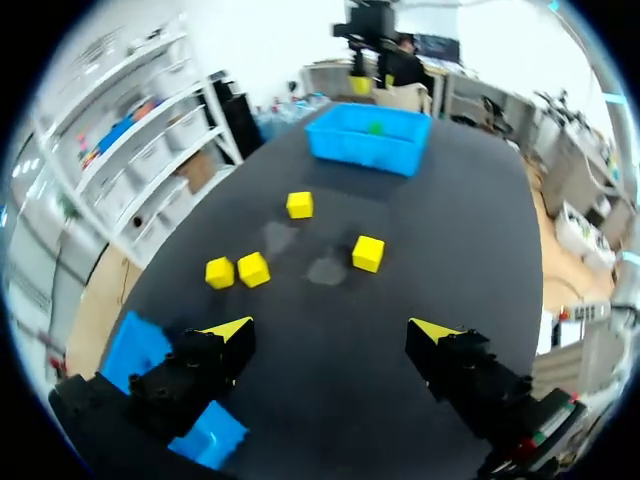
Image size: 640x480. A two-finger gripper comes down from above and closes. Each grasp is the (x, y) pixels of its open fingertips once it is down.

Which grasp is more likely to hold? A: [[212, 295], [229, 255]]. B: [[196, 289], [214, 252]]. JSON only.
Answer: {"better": "A", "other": "misses"}

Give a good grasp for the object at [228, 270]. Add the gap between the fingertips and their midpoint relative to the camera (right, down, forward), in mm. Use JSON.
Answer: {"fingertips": [[220, 298], [226, 254]], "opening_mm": 76, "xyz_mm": [-158, 45, 283]}

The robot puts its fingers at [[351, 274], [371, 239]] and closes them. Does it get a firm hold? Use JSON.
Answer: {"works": true}

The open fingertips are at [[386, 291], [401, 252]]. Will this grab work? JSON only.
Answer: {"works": false, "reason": "misses"}

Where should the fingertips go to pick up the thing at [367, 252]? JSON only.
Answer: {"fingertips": [[348, 252], [388, 263]]}

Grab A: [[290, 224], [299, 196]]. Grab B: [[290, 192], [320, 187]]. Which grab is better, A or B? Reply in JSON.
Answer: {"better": "A", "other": "misses"}

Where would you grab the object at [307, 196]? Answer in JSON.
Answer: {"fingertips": [[286, 211], [318, 207]]}

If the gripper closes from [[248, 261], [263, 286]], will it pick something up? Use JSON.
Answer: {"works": true}

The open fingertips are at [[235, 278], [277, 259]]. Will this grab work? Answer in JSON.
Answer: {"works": true}

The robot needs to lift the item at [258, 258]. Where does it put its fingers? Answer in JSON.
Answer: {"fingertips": [[240, 280], [274, 264]]}

